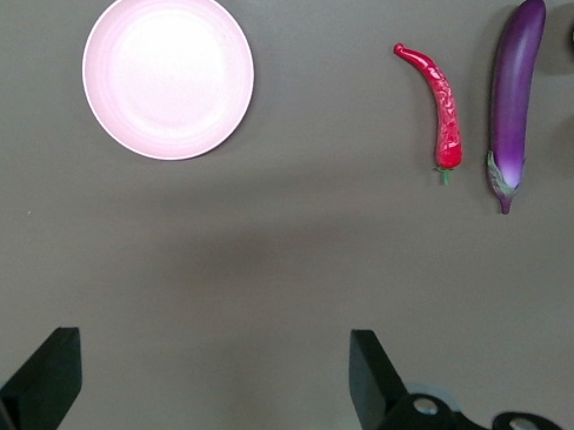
Would a 30 inches advance of the TCP along its approach vector fall short of the pink plate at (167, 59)? Yes or no?
no
What direction, left or right, puts the gripper in line with the pink plate?
left
In the gripper's frame of reference, is the pink plate up or down from the jaws' axis, and how much? (in inches)
up by 6.1 inches
